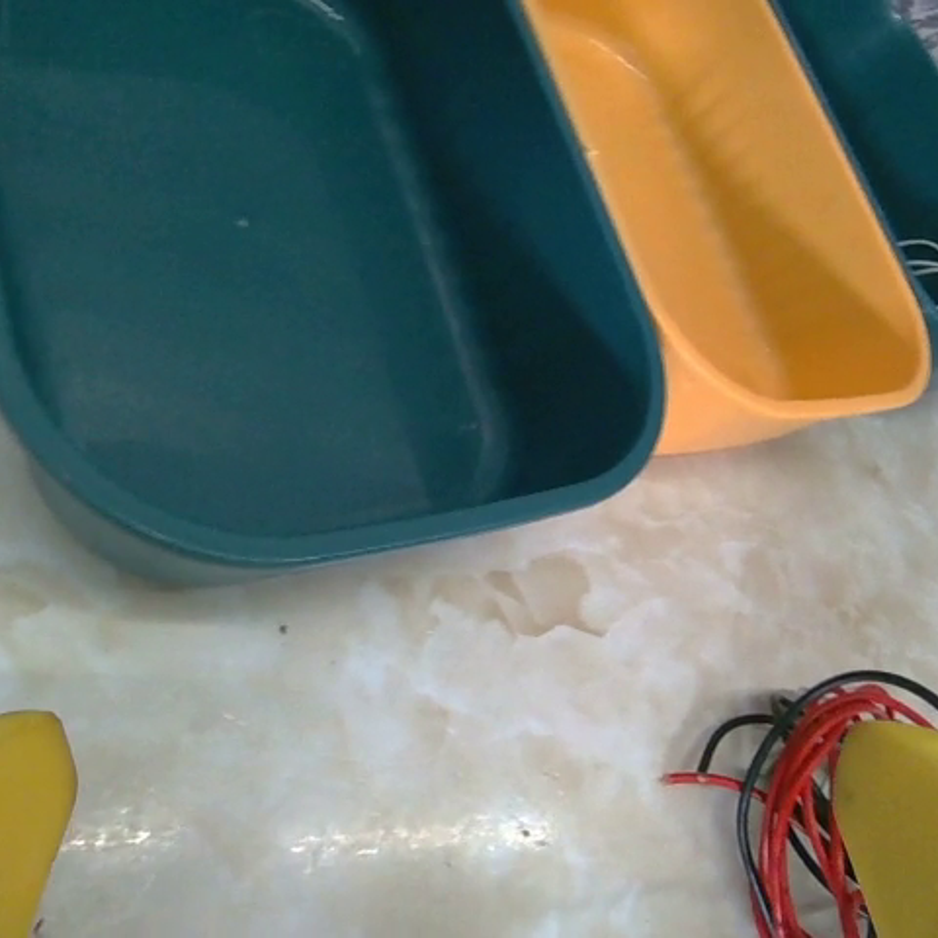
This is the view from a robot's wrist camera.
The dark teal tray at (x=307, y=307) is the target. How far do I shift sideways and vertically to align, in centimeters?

Roughly 4.5 cm to the left and 1.4 cm up.

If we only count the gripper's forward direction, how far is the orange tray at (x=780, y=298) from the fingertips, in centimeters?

Roughly 27.8 cm ahead of the tips.

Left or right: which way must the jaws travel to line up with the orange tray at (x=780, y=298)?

Should be right.

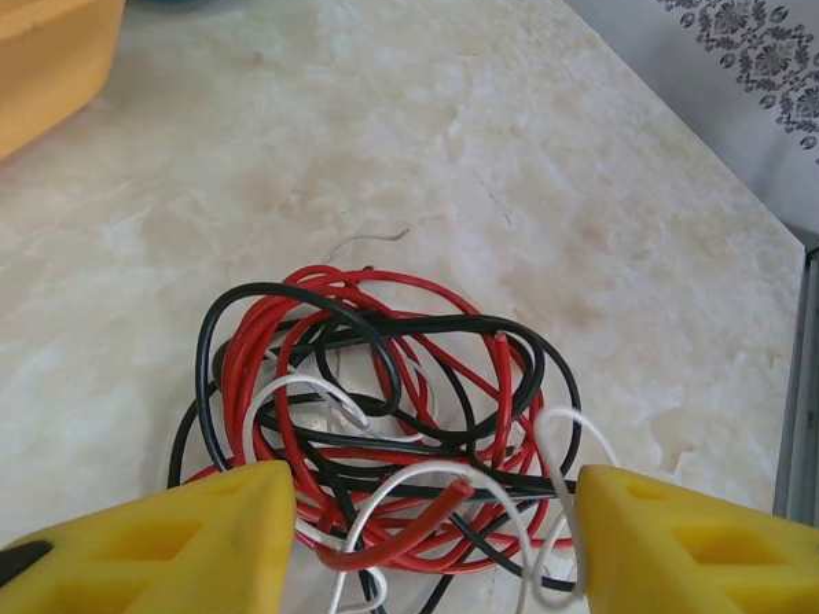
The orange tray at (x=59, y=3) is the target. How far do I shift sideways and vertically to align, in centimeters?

Roughly 10.0 cm to the left and 7.9 cm up.

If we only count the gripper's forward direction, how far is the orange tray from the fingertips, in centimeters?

Roughly 9.2 cm ahead of the tips.

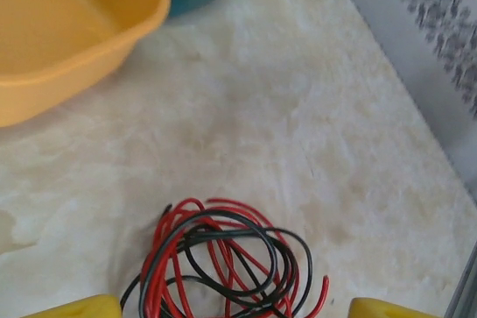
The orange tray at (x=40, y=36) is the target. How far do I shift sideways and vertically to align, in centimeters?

Roughly 12.9 cm to the left and 6.3 cm up.

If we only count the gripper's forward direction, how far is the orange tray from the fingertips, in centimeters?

Roughly 17.7 cm ahead of the tips.

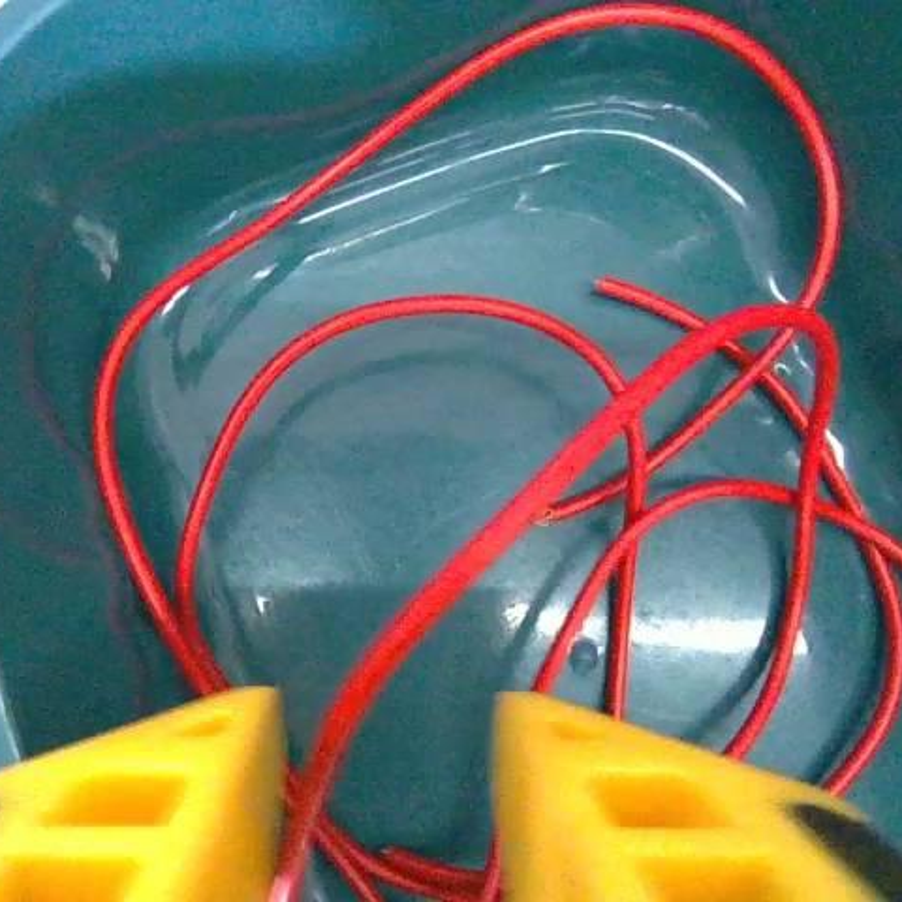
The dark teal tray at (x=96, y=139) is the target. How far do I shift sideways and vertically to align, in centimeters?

Roughly 4.6 cm to the left and 6.6 cm up.

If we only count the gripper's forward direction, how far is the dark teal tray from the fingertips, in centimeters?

Roughly 5.6 cm ahead of the tips.

